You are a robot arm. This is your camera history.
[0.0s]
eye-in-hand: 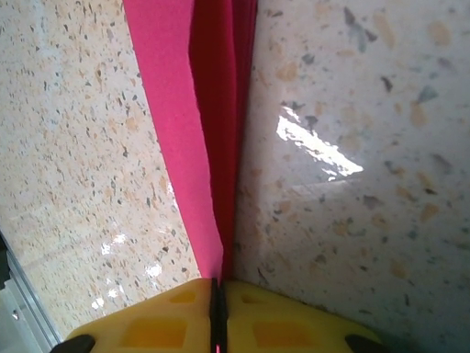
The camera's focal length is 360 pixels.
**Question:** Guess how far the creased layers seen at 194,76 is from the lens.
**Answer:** ~2.8 inches

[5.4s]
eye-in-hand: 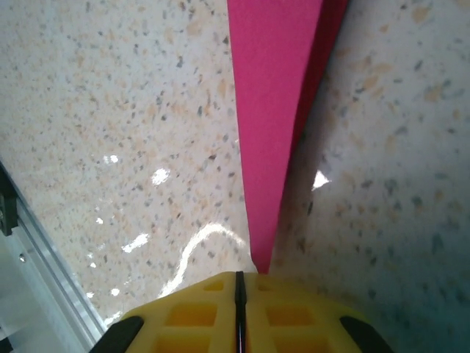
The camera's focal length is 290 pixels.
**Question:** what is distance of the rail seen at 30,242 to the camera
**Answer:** ~10.8 inches

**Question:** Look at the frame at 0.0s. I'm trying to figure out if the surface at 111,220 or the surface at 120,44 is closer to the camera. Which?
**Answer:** the surface at 120,44

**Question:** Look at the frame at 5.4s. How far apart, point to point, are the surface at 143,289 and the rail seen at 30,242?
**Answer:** ~7.6 inches

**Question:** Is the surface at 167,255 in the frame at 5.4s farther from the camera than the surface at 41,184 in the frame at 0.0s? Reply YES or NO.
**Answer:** NO

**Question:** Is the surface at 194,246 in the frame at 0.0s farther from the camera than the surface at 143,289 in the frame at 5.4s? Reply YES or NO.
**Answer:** NO

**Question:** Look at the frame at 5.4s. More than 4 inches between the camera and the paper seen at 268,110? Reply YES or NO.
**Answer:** NO

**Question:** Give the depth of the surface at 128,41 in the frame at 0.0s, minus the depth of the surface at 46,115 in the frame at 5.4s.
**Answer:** -3.2 inches

